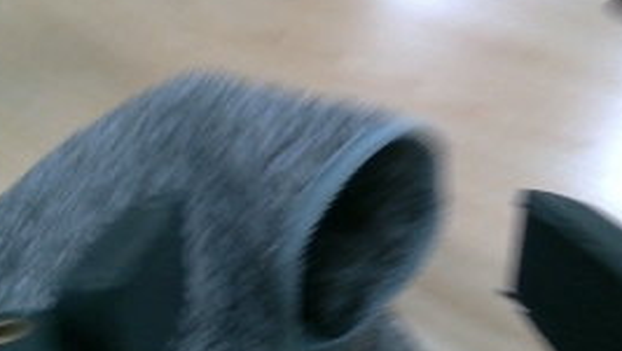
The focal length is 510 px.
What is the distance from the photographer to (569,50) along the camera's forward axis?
0.947 feet

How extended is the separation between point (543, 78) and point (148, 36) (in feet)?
0.750

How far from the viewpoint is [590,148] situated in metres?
0.229

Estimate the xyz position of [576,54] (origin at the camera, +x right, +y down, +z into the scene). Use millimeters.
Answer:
(149, -67, 286)

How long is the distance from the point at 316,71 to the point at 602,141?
0.144 m

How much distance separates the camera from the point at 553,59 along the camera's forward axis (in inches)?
11.12

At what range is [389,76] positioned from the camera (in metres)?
0.274

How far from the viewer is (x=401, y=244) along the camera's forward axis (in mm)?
134

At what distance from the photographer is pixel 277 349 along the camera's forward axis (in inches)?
4.71

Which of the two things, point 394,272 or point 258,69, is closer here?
point 394,272

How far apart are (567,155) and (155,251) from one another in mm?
203

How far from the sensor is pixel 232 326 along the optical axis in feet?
0.381

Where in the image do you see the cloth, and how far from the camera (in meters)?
[202,193], 0.124 meters

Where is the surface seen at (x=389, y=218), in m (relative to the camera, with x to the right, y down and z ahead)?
(0.020, 0.011, 0.132)

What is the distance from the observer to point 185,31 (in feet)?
1.030

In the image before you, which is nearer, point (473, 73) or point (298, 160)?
point (298, 160)

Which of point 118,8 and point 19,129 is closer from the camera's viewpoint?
point 19,129

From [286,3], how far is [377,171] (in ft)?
0.805
